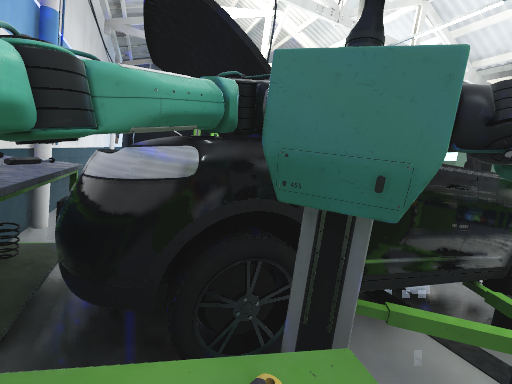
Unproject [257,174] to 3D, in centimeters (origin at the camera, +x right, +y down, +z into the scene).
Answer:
(0.6, -7.1, 106.0)

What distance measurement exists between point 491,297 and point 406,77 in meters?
2.249

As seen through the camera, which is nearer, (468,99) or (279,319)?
(468,99)

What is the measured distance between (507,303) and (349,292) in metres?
1.855

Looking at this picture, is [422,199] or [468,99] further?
[422,199]

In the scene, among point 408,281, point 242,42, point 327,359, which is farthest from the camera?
point 408,281

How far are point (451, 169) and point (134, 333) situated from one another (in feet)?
6.895

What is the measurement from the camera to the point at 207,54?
1.549 m

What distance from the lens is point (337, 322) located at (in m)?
0.697

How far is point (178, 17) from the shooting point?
1408 millimetres

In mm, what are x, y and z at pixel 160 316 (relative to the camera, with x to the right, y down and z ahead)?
(-602, 785, 1644)

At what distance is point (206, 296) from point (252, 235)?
1.119 ft

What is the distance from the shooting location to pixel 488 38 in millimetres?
5592

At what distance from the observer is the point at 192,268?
1.028 metres

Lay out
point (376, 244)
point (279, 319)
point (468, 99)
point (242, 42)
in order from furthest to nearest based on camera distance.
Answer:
point (376, 244) > point (279, 319) > point (242, 42) > point (468, 99)

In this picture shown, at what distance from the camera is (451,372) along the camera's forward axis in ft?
4.952

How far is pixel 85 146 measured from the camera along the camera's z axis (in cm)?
526.0

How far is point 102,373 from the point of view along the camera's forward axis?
0.250 metres

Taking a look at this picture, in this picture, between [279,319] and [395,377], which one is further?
[395,377]

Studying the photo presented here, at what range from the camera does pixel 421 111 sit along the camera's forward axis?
42.2cm

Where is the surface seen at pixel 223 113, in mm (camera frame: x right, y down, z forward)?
(-63, -153, 507)

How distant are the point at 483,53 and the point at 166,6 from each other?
759.6 cm

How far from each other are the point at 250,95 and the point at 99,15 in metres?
6.841
